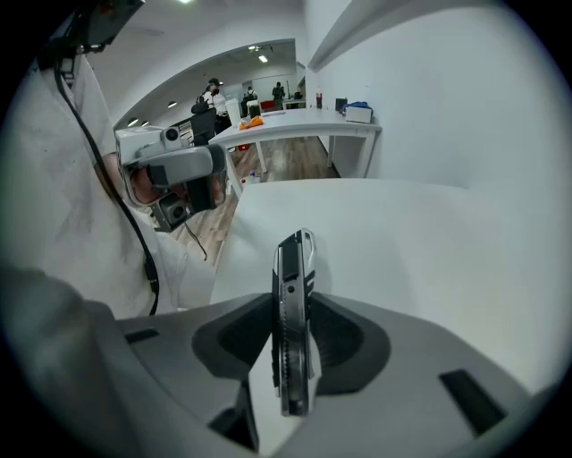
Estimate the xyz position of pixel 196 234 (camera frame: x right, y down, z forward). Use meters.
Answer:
(-0.974, 0.083, 1.278)

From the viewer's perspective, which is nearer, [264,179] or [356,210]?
[356,210]

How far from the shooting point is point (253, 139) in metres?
0.68

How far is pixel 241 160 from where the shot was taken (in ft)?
7.54

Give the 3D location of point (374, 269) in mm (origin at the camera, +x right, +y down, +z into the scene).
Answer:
(98, 48, 134)

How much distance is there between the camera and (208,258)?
1.08 m

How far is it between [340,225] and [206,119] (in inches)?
89.23

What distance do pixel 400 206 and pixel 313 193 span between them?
0.15 meters

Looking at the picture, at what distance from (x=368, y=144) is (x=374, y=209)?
0.78 metres

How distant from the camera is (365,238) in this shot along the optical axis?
15.9cm

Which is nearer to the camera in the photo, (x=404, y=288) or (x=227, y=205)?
(x=404, y=288)

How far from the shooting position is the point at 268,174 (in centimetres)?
176.7

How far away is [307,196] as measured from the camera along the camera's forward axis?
0.706ft

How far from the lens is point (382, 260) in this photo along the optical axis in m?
0.14

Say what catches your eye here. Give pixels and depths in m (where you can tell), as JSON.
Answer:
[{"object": "white table", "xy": [420, 233]}, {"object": "utility knife", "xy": [292, 313], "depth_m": 0.099}]

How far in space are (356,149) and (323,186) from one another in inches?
37.83

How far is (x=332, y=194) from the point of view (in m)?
0.21

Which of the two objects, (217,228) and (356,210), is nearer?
(356,210)
